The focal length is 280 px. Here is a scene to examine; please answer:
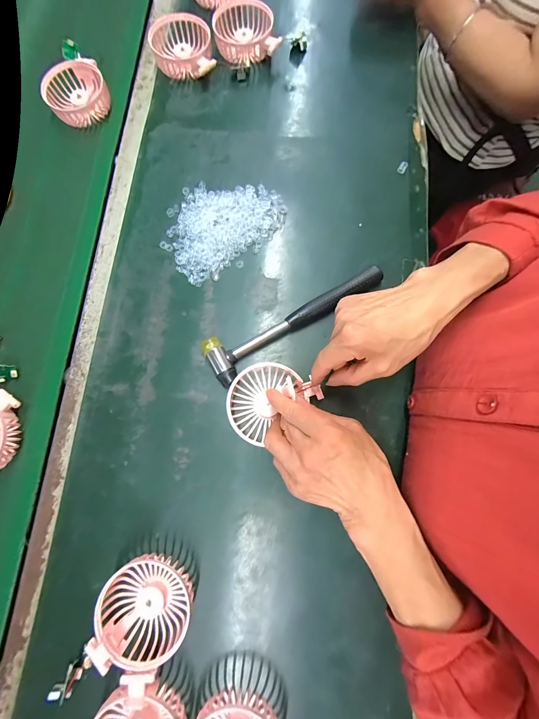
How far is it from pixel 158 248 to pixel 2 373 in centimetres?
24.4

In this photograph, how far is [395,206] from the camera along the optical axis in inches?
15.43

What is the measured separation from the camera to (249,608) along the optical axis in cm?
30.1

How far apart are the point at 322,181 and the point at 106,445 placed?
17.73 inches

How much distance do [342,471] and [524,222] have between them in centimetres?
27.3

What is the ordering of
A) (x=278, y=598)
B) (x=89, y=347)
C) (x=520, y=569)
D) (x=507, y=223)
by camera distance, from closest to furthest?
(x=520, y=569), (x=507, y=223), (x=278, y=598), (x=89, y=347)

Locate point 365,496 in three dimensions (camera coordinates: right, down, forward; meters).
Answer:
(0.081, 0.115, 0.238)

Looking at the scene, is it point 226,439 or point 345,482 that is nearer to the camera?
point 345,482

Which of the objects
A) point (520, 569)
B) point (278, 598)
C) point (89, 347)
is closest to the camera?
point (520, 569)

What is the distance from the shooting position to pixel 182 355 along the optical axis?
35.5cm

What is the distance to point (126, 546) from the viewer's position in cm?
31.4

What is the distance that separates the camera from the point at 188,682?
29.2 cm

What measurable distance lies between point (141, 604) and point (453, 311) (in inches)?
15.97

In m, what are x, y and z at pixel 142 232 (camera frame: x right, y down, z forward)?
(-0.171, -0.172, 0.383)

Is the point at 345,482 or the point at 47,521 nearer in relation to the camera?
the point at 345,482

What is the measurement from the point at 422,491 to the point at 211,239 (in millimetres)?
368

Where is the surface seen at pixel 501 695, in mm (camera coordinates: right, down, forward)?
(167, 242, 204)

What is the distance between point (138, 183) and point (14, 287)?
225 millimetres

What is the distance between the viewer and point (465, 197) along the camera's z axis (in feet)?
2.142

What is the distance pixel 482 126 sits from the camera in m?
0.497

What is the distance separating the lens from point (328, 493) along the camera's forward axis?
0.249m

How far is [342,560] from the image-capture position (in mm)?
311

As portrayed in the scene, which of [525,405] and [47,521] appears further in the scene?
[47,521]
